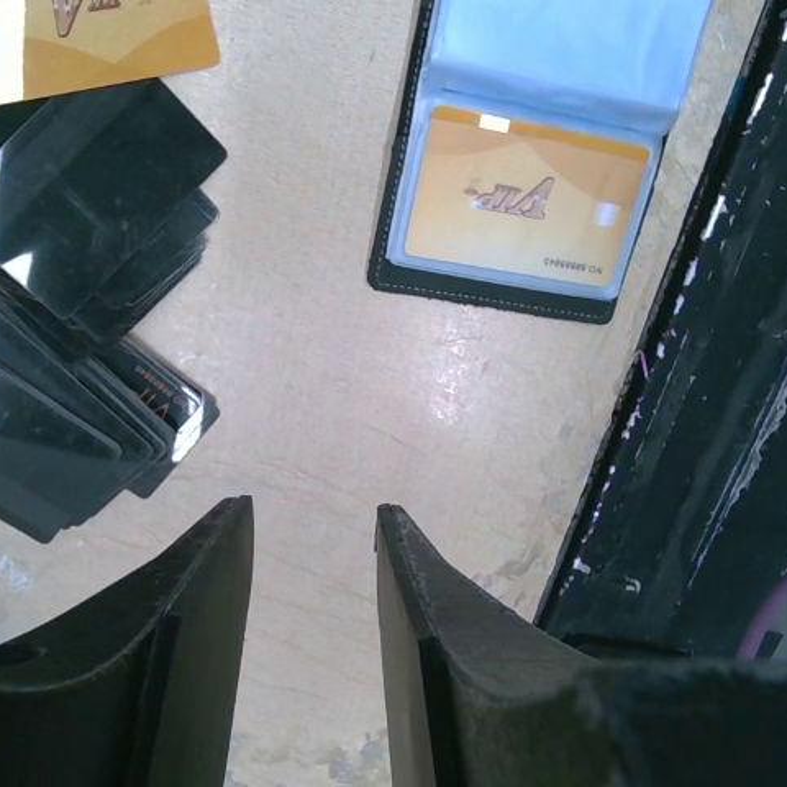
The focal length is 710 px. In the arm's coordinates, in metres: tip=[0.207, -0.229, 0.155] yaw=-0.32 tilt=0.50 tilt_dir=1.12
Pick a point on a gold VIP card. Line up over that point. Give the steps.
Gold VIP card: pixel (33, 48)
Where the gripper would land: (300, 335)
Error right in the image ≈ -0.087 m
Error up in the image ≈ 0.102 m
Image right, in the arm's axes = (cos(yaw), sin(yaw)) = (cos(-0.32), sin(-0.32)) = (0.949, -0.315)
Image up, in the arm's axes = (-sin(yaw), cos(yaw)) = (0.315, 0.949)
Move = error right * image right + error up * image up = -0.087 * (0.949, -0.315) + 0.102 * (0.315, 0.949) = (-0.050, 0.124) m
Target = tip + move = (0.207, -0.229) + (-0.050, 0.124) = (0.157, -0.105) m
Distance to move = sqrt((-0.050)^2 + 0.124^2) = 0.134 m
Lined up already (within 0.02 m)? 0.134 >= 0.02, so no
